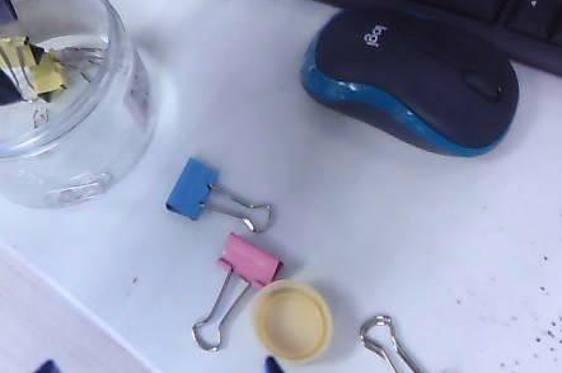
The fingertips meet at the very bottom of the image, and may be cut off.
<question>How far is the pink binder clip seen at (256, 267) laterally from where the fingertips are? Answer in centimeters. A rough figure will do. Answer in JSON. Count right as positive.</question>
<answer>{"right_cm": 2}</answer>
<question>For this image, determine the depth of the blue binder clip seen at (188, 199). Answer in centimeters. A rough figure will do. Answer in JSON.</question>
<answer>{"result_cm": 27}</answer>
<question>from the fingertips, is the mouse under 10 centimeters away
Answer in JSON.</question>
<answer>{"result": false}</answer>
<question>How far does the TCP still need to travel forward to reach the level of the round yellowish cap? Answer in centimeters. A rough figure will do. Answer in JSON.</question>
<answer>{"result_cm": 10}</answer>
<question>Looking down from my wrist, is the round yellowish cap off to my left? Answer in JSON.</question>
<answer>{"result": false}</answer>
